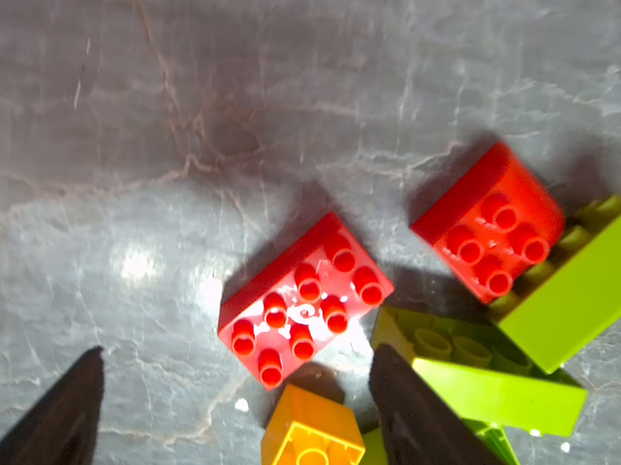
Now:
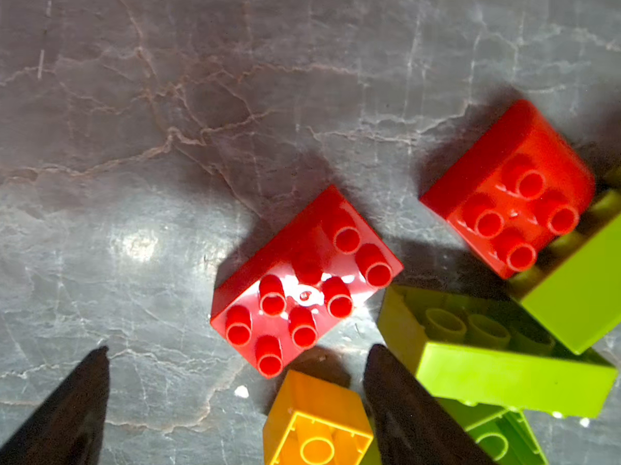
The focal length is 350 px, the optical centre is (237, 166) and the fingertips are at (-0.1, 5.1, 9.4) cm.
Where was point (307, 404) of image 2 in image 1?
[304, 416]
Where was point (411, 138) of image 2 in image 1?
[403, 172]
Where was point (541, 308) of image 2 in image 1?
[517, 330]
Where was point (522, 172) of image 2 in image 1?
[499, 207]
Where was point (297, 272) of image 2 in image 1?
[298, 289]
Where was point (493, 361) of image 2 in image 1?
[475, 378]
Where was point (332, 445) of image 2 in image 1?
[327, 457]
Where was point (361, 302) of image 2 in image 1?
[356, 321]
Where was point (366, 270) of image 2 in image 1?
[360, 290]
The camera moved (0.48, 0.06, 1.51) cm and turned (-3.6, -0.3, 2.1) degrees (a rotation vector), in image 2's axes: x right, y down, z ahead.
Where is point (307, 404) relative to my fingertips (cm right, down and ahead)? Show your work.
In image 1: (304, 416)
Lens distortion: small, but non-square pixels can throw off triangulation
Estimated depth ≈ 13.3 cm
Right of the camera ≈ 2.7 cm
Down from the camera ≈ 8.5 cm
Offset = (right, down, depth) − fingertips = (2.7, 8.5, 13.3) − (-0.1, 5.1, 9.4) = (2.8, 3.4, 3.9) cm
Between the fingers? no
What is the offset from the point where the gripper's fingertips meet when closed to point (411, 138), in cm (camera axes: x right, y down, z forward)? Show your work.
In image 1: (403, 172)
Lens distortion: small
Without the rotation = (403, 172) rotated by (3.6, 0.3, -2.1) degrees = (405, 144)
Disparity in x = 405 − 411 = -6 px, too small to triangulate
Estimated depth ≈ 12.8 cm
Right of the camera = (x − centre x) × depth ÷ focal length = (411 − 237) × 12.8 ÷ 350 = 6.4 cm
Down from the camera = (y − centre y) × depth ÷ focal length = (138 − 166) × 12.8 ÷ 350 = -1.0 cm
Offset = (right, down, depth) − fingertips = (6.4, -1.0, 12.8) − (-0.1, 5.1, 9.4) = (6.5, -6.1, 3.4) cm
Between the fingers? no
